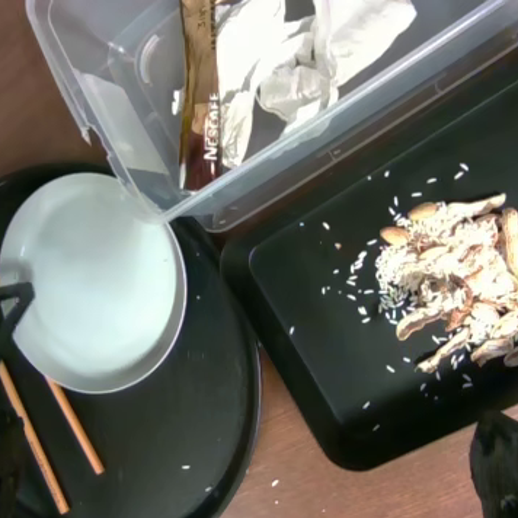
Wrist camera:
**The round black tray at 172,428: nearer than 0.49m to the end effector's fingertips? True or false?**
true

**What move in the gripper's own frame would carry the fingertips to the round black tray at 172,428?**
0.063m left, 0.224m down and 0.232m forward

